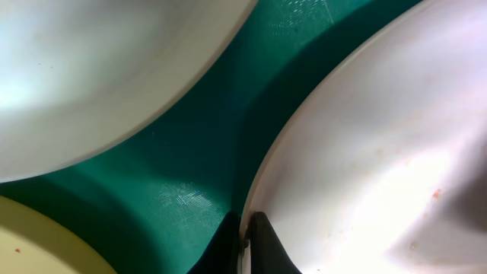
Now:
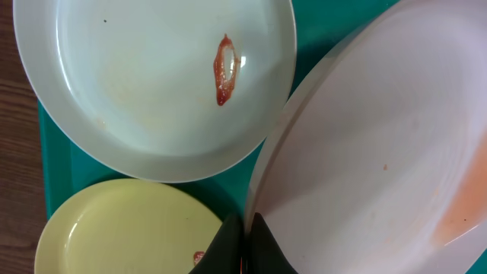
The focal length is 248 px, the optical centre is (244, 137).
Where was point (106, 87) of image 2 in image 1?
out of view
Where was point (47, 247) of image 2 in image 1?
out of view
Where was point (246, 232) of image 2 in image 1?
on the gripper
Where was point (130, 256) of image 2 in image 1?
out of view
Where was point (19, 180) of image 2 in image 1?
out of view
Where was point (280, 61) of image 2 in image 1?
out of view
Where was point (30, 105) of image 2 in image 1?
out of view
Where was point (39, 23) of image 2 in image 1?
out of view
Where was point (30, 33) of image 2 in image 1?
out of view
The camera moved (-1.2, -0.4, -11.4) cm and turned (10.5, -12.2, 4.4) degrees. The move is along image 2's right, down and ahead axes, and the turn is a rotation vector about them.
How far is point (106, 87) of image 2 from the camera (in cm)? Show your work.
Match in image 1: out of view, so can't triangulate
Estimated depth ≈ 19.2 cm
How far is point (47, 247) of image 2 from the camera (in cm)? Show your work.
Match in image 1: out of view, so can't triangulate
Estimated depth ≈ 21.1 cm
